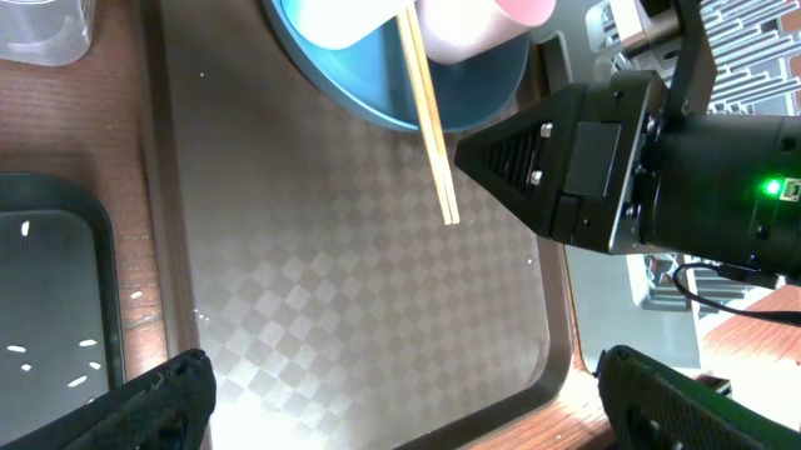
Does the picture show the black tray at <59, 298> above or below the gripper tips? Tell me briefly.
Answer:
The black tray at <59, 298> appears above the gripper tips in the picture.
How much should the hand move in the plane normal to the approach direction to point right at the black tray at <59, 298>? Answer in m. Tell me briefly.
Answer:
Move 0.159 m to the left and 0.040 m down.
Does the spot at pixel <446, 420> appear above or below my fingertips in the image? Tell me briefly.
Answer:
The spot at pixel <446, 420> appears below the fingertips in the image.
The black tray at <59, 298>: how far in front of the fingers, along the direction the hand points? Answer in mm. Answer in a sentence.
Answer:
The gripper's remaining advance to be level with the black tray at <59, 298> is 81 mm.
